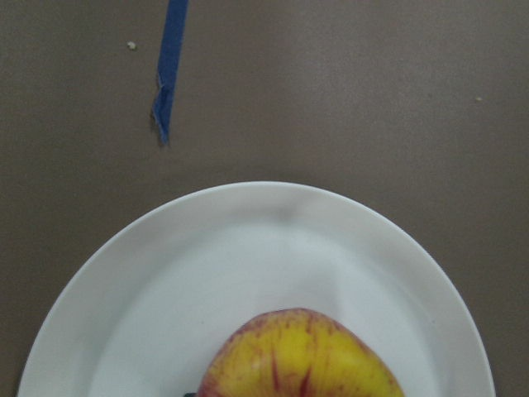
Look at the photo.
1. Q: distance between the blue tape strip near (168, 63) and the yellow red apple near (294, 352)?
0.144 m
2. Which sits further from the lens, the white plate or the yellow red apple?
the white plate
